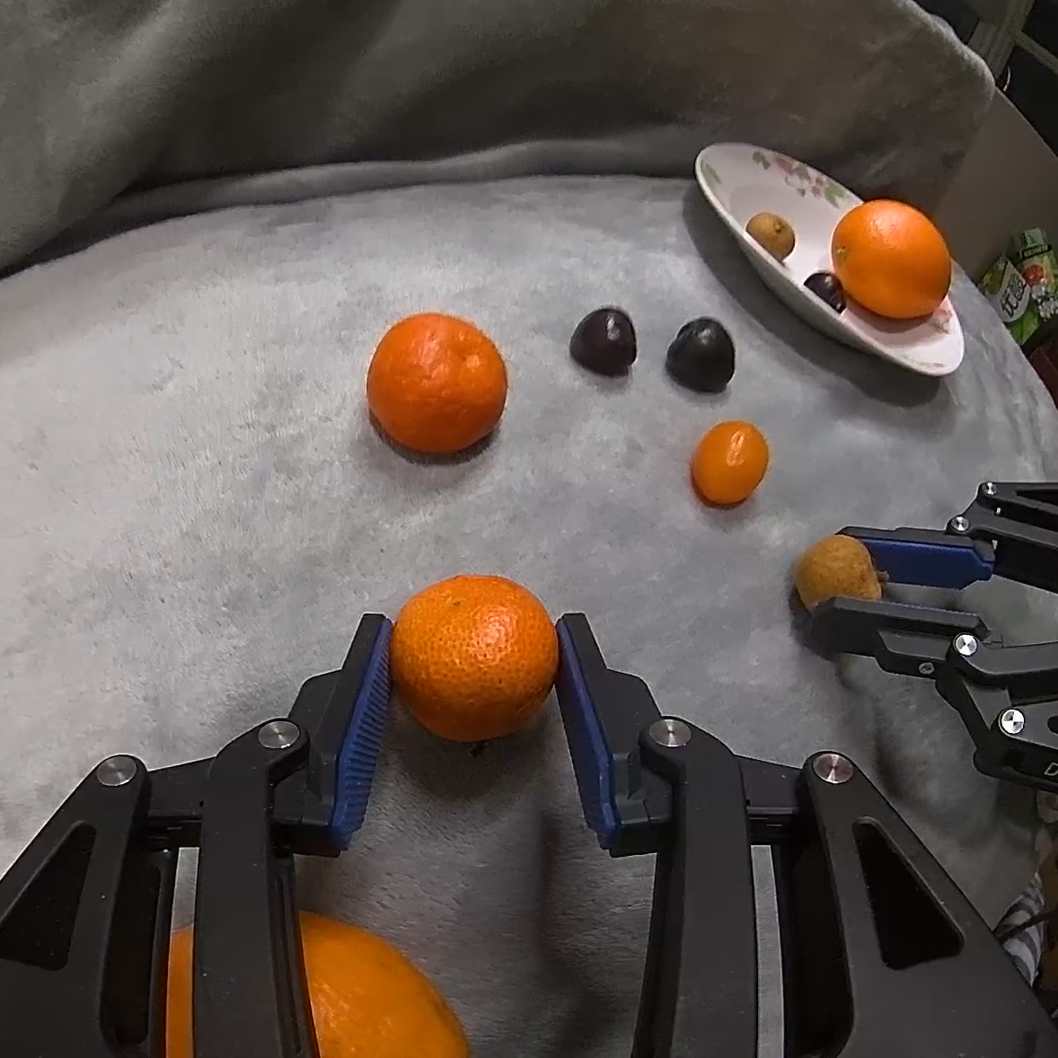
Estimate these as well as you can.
Compared with the large orange located at <472, 646>, does the dark cherry located at <602, 342> need the focus ring turned more toward infinity? Answer: yes
To centre the floral white plate located at <742, 180> in a zoomed-in view, which direction should the view window pan, left or right? Answer: right
